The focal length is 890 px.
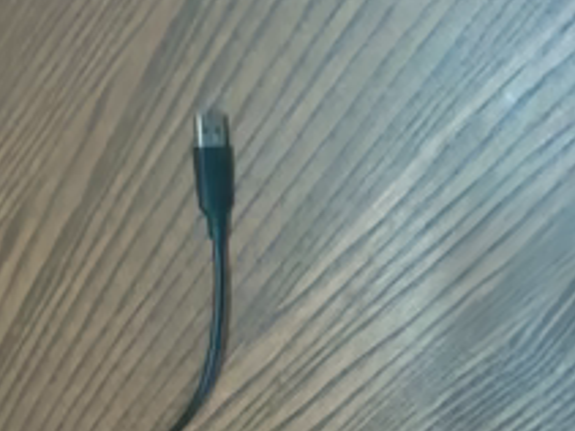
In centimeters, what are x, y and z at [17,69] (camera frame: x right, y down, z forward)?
(-12.0, -6.4, 40.1)

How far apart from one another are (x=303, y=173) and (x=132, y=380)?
12.1 centimetres

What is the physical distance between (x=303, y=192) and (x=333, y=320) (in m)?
0.052

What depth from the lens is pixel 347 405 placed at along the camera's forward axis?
35.1cm

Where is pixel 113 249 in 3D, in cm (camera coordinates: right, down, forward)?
(-7.6, 1.6, 38.7)

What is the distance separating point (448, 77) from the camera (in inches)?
13.15

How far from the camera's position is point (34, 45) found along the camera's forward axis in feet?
1.304

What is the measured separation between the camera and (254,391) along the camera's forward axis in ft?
1.197

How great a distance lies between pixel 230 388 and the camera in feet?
1.211

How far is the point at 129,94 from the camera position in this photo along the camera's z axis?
38.2 cm

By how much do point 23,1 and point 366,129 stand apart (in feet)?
0.550

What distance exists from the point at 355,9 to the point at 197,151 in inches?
3.33

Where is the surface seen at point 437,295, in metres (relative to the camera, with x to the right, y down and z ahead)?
(0.057, 0.031, 0.337)

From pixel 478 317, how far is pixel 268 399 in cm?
9.4

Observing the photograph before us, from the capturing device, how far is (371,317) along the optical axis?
13.64 inches

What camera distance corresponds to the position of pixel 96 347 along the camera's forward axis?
0.392 meters

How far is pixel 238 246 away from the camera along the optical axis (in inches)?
14.39

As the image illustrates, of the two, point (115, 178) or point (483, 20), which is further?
point (115, 178)

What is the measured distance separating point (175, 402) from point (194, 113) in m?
0.123
